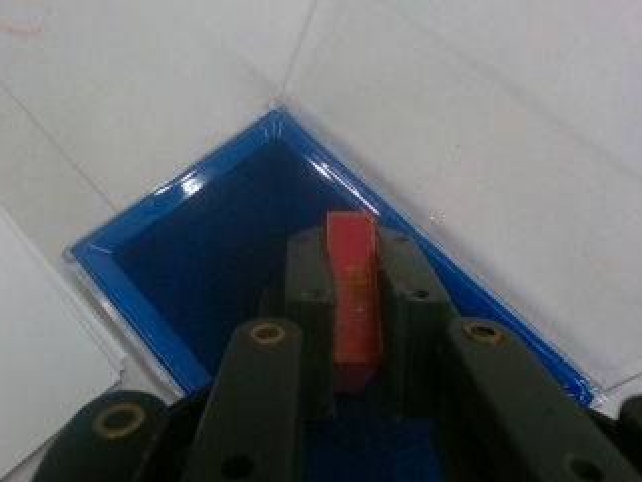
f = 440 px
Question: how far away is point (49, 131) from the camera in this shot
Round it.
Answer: 16 cm, roughly.

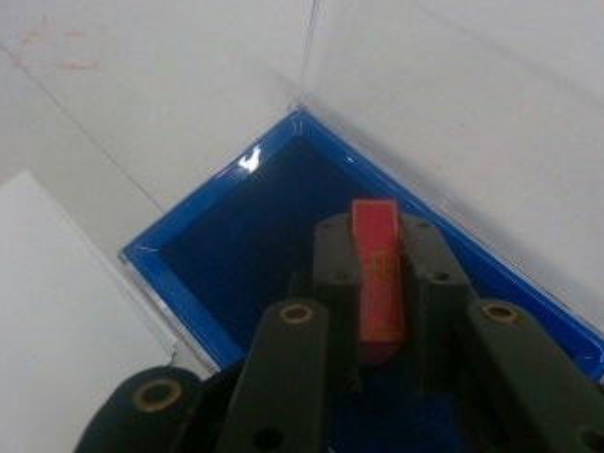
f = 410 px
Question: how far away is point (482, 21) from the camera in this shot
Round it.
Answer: 19 cm, roughly.

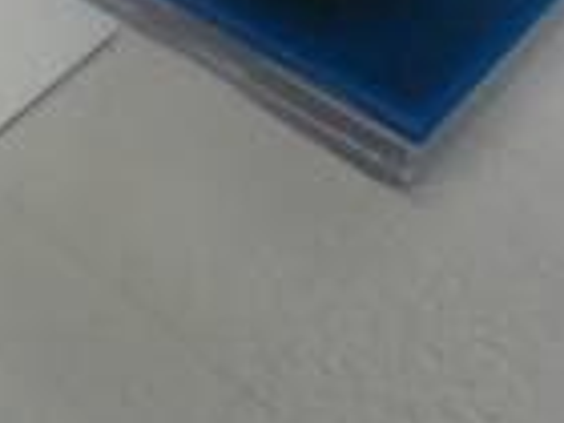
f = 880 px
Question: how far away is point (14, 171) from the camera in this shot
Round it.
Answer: 23 cm, roughly.

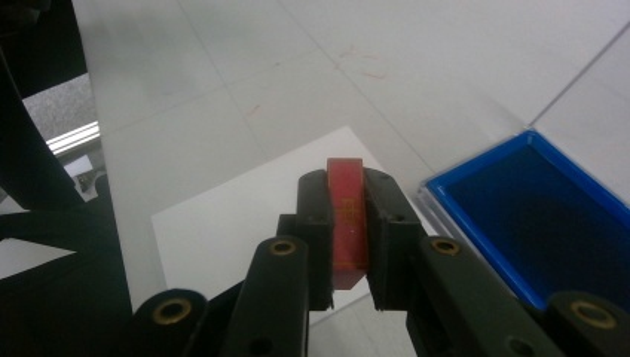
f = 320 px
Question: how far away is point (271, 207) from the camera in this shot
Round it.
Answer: 21 cm, roughly.

